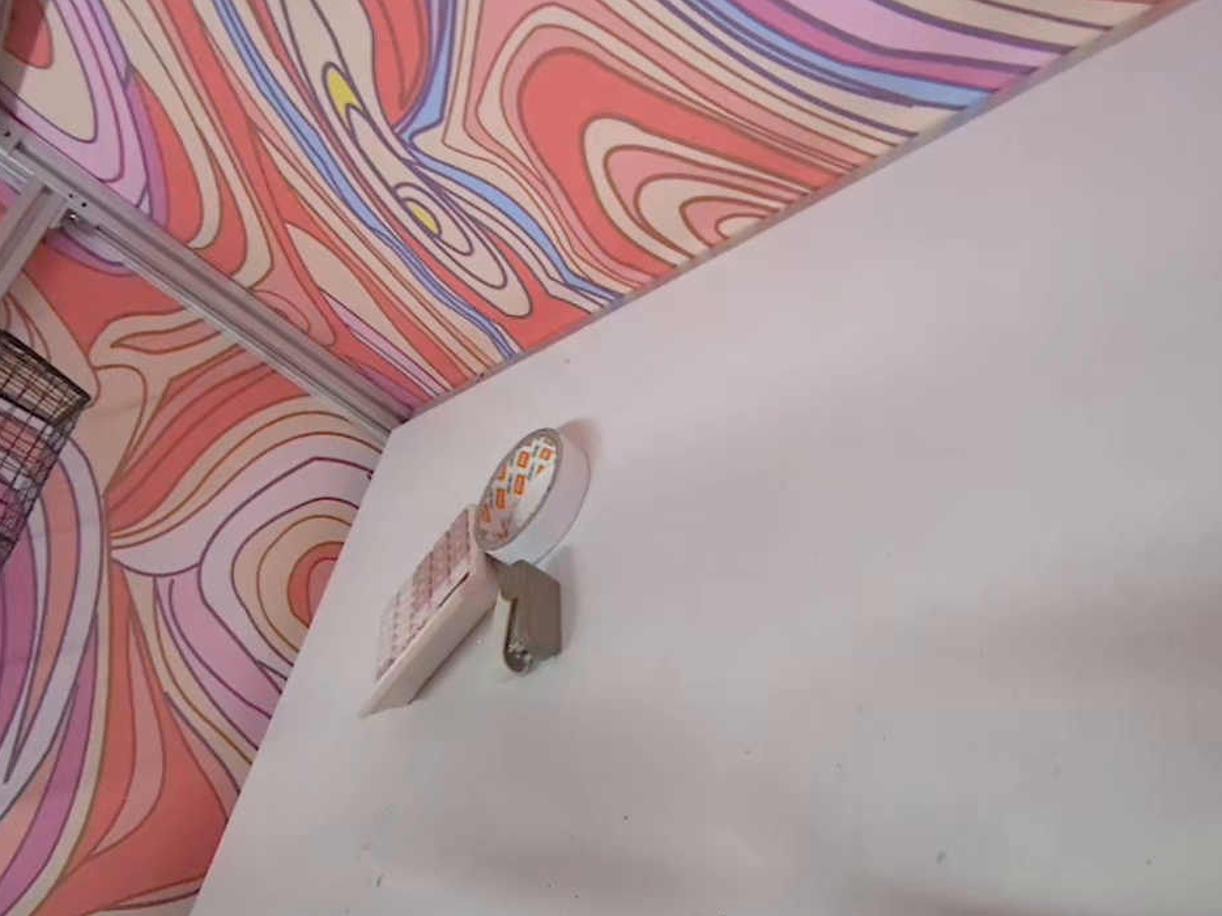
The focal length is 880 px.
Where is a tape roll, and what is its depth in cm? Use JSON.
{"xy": [536, 489], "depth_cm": 59.4}
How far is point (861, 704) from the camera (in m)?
0.338
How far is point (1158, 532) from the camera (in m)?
0.283
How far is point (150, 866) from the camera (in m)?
0.790
